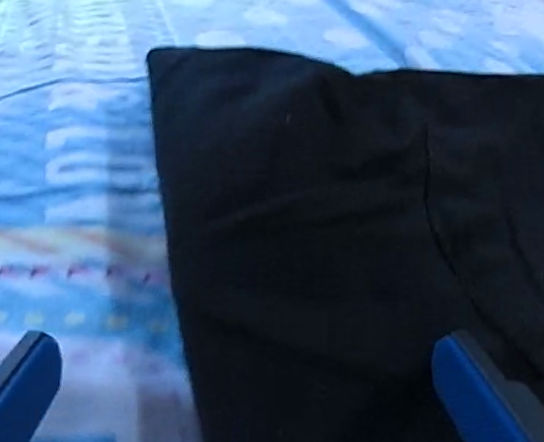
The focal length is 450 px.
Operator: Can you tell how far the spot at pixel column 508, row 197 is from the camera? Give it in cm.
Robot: 17.0 centimeters
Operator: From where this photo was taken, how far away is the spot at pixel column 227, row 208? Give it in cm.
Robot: 13.9 centimeters
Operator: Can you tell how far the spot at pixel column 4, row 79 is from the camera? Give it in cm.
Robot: 20.9 centimeters
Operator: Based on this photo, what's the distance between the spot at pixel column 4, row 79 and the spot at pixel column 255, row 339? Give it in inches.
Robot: 7.9 inches
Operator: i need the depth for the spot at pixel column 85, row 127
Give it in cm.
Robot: 19.0 centimeters
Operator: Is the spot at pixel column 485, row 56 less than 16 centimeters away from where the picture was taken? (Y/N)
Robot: N
